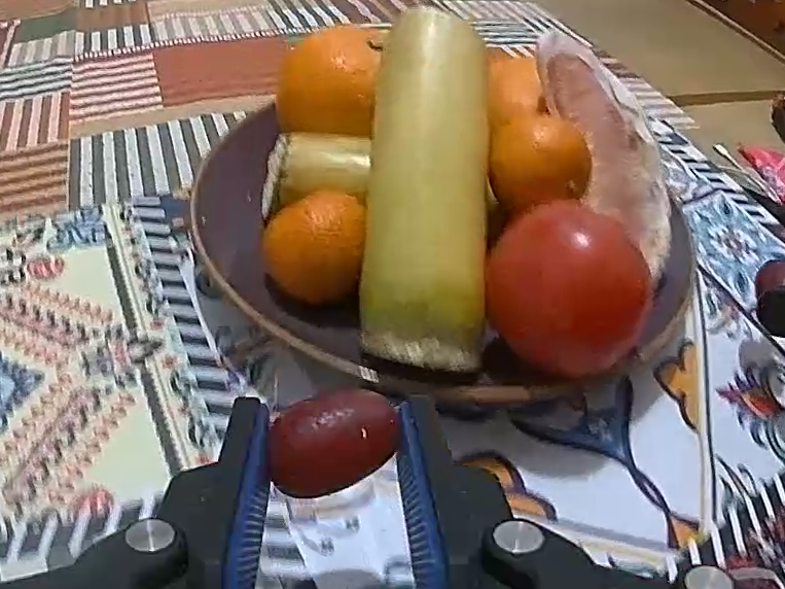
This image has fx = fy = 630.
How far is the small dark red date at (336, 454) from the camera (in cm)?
12.0
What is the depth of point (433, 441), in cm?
10.5
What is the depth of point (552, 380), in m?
0.171
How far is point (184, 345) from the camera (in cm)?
21.0
